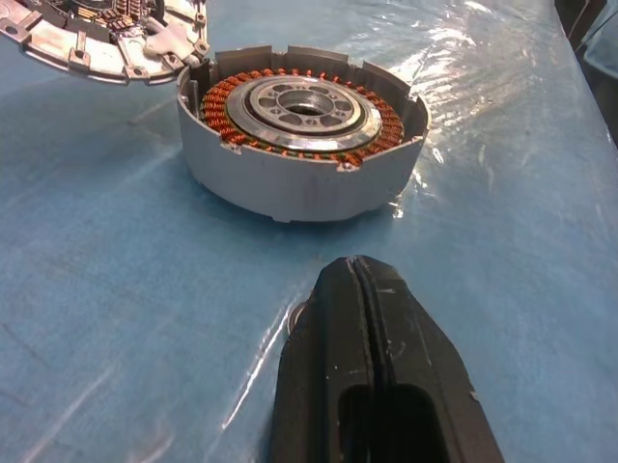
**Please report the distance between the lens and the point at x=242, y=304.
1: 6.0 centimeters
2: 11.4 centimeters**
2

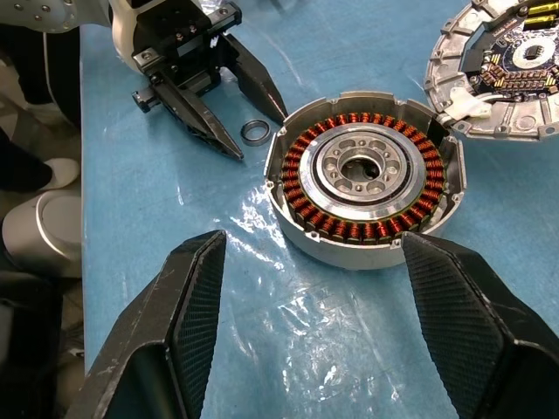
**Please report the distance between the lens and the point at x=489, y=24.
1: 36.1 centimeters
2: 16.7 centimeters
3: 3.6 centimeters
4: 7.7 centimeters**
2

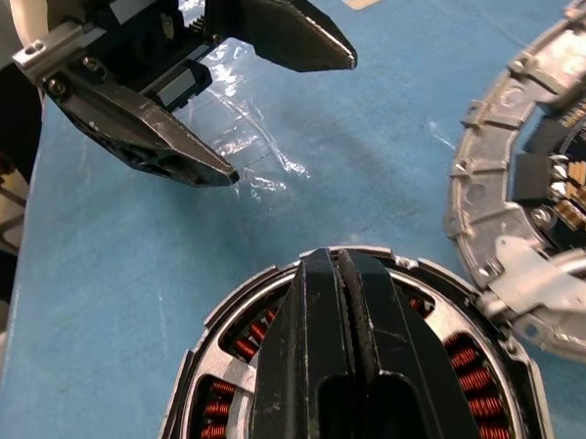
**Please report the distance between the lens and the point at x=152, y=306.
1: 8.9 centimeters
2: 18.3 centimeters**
2

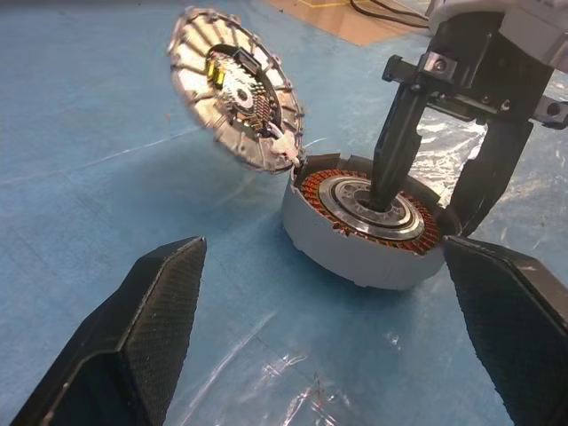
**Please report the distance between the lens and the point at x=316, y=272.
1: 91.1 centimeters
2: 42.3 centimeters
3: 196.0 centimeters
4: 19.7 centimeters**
4

